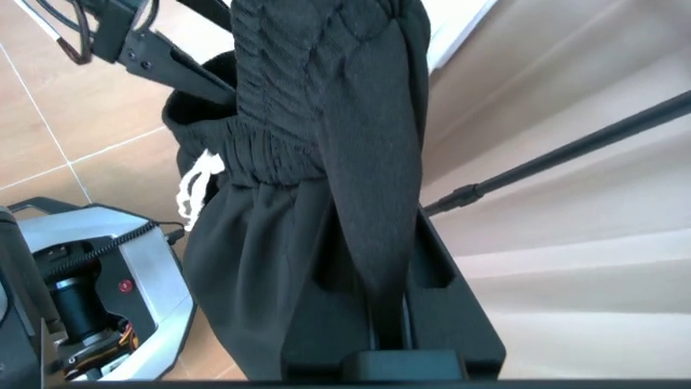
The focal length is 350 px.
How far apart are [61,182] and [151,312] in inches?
21.61

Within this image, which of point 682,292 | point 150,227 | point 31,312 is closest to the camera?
point 31,312

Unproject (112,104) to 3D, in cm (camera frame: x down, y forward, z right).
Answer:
(-30.6, 115.0, -76.9)

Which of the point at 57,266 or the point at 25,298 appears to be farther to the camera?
the point at 57,266

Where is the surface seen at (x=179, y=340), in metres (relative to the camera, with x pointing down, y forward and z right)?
(0.349, 0.824, -0.388)

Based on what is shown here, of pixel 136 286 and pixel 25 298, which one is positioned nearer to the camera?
pixel 25 298

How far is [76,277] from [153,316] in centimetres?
20.4

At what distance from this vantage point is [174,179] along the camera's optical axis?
3.848 feet

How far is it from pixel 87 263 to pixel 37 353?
0.630 metres

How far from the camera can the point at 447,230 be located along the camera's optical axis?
1.137 metres

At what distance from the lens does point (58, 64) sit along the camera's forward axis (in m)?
1.112

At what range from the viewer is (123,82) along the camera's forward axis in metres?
1.185

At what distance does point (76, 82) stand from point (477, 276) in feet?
4.781

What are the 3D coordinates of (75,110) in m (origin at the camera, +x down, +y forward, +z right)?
(-0.272, 1.096, -0.856)

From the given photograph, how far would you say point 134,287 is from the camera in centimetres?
82.1

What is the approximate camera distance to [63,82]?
1103 millimetres

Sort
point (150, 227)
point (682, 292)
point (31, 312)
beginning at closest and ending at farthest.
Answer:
point (31, 312) → point (682, 292) → point (150, 227)

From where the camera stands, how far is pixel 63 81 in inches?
43.44

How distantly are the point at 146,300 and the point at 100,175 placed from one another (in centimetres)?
50.0

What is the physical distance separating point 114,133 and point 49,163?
0.659 feet

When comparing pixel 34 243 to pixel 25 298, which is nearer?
pixel 25 298

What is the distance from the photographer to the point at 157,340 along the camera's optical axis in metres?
0.789

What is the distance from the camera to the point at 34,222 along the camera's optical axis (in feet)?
2.563
